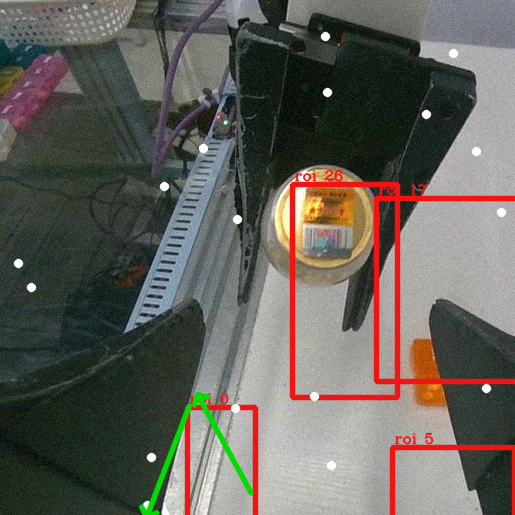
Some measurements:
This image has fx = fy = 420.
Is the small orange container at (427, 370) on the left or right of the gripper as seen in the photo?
right
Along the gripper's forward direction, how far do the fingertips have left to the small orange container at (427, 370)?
about 3.1 inches
